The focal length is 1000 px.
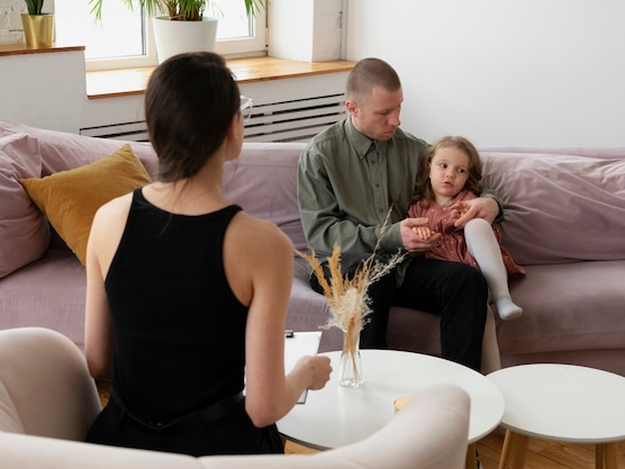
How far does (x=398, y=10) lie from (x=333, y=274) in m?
3.22

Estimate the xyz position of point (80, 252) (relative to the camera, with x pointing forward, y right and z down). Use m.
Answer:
(3.21, -0.74, 0.06)

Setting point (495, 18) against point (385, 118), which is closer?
point (385, 118)

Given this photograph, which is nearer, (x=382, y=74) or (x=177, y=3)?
(x=382, y=74)

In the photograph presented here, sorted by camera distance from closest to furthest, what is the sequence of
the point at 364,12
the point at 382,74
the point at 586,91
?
the point at 382,74 → the point at 586,91 → the point at 364,12

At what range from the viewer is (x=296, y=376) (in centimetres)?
186

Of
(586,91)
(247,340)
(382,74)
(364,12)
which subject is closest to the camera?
(247,340)

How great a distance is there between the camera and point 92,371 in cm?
194

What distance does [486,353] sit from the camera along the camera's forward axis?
3.01 metres

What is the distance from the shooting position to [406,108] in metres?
5.28

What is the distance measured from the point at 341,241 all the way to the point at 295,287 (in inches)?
8.2

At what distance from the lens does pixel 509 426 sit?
7.38 feet

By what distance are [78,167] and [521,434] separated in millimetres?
1867

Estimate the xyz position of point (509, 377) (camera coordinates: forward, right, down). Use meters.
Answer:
(2.48, 0.49, 0.35)

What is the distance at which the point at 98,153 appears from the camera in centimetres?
352

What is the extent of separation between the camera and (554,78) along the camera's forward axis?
15.0 feet

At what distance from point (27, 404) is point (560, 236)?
2245 millimetres

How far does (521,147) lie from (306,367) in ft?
6.98

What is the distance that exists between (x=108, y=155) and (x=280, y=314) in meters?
1.91

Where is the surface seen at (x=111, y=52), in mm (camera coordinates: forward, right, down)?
(5018, -1007, -914)

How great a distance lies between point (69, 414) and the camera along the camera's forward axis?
1817 mm

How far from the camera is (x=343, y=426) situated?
214 centimetres

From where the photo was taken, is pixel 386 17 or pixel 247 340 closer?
pixel 247 340
